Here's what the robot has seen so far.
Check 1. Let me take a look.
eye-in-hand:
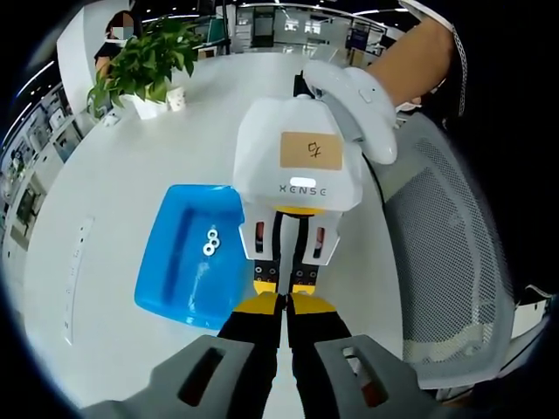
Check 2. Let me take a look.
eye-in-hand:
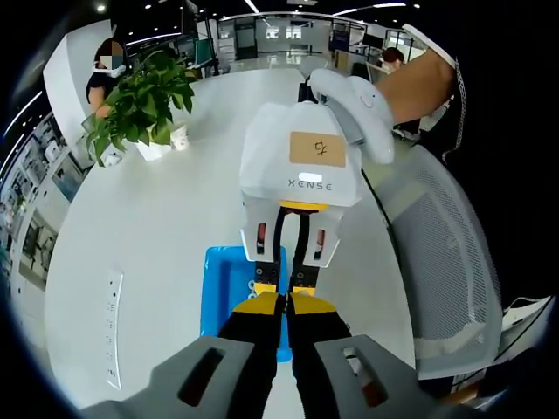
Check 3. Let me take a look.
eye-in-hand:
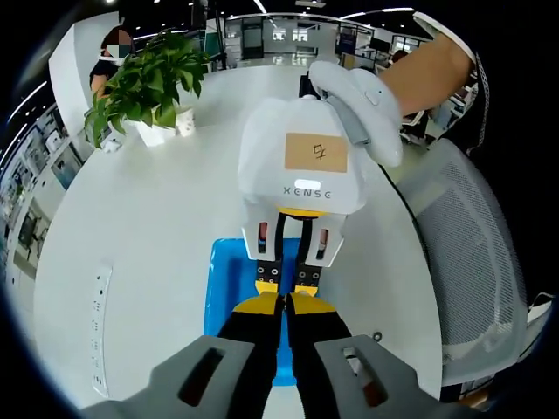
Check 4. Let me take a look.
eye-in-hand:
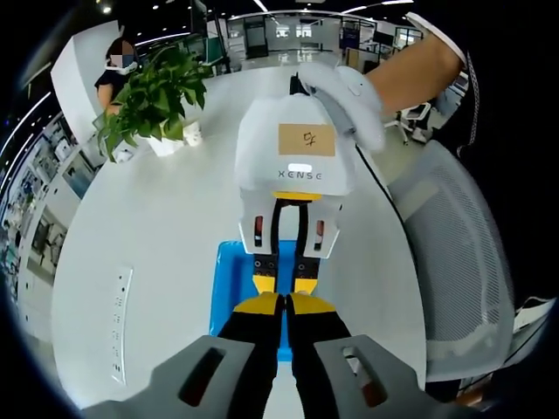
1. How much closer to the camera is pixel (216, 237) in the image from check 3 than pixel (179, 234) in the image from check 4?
6.4 centimetres.
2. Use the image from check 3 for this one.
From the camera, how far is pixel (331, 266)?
24.7 centimetres.
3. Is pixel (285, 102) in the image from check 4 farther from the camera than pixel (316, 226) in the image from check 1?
Nope.
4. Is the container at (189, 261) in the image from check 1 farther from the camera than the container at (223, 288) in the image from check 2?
Nope.
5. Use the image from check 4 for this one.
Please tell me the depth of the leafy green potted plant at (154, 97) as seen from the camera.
30.3 centimetres.
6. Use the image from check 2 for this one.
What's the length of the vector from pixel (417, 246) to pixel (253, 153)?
36.3 centimetres.
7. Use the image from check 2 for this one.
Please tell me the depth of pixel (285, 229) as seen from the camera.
34.1 centimetres.
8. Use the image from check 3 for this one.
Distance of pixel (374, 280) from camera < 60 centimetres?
Yep.
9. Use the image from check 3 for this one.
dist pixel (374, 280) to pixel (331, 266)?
6.9 centimetres.
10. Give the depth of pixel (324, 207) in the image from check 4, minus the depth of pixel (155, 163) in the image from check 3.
-24.3 centimetres.
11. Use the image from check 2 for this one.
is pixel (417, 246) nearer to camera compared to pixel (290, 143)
Nope.
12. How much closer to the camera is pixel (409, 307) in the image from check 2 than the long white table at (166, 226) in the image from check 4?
9.3 centimetres.
